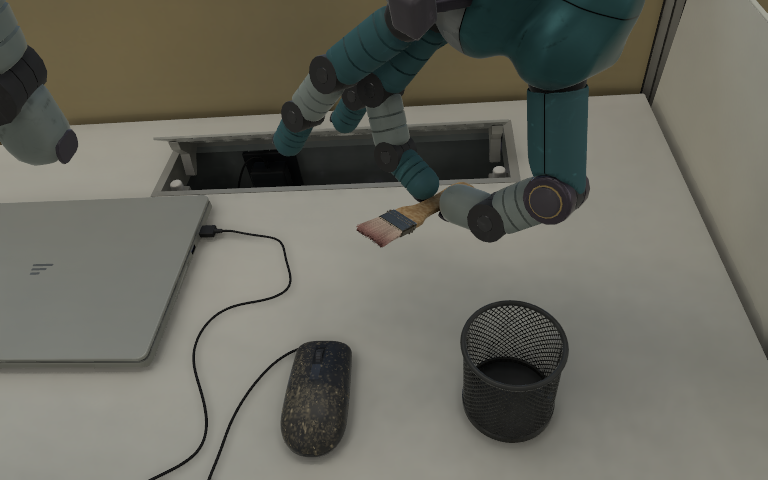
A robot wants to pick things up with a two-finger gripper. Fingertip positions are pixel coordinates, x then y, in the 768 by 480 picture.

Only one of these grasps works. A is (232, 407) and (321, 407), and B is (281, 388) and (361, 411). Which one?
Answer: B

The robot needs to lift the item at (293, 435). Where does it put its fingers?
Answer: [[278, 398], [360, 399]]

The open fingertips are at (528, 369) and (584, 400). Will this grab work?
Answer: Yes

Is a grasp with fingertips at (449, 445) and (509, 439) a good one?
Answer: No

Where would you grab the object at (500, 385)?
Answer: [[542, 367], [578, 373]]

